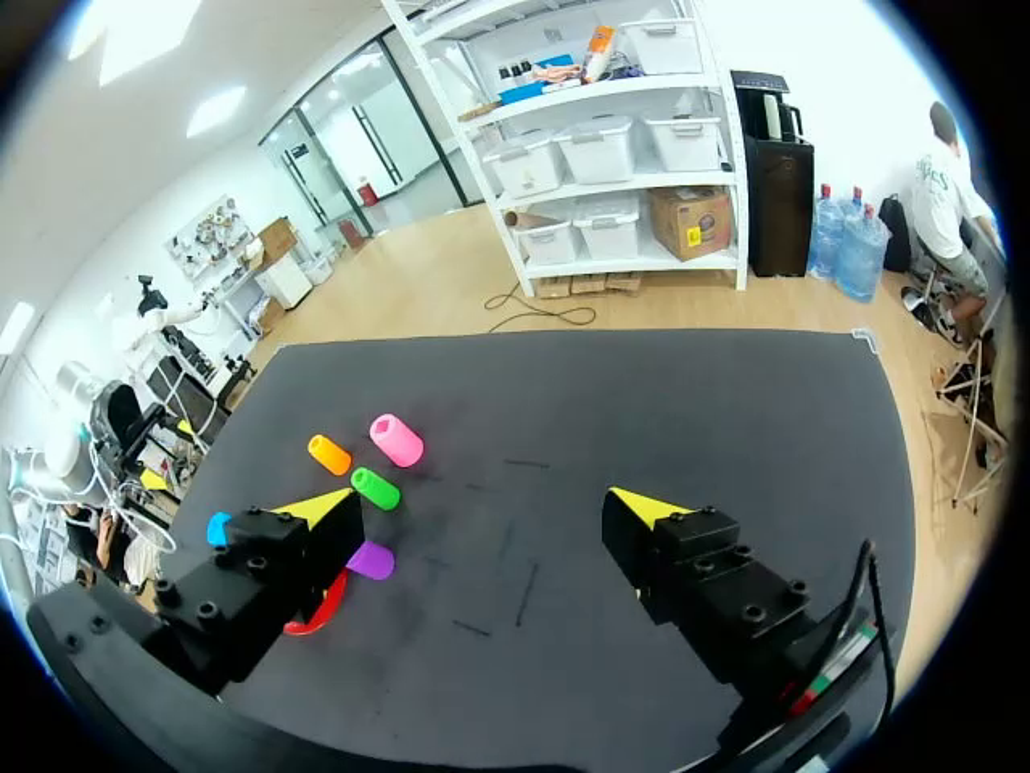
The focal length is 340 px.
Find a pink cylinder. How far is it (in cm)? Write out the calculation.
Position in the image: (398, 440)
Opposite edges: (374, 420), (419, 461)
Apparent size = √((419 − 374)² + (461 − 420)²) = 61 px
Physical size ≈ 6.8 cm
Depth = focal length × physical size ÷ apparent size = 340 × 6.8 ÷ 61 = 37.9 cm
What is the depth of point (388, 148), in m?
3.025
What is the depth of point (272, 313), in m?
3.401
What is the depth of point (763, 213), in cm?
95.9
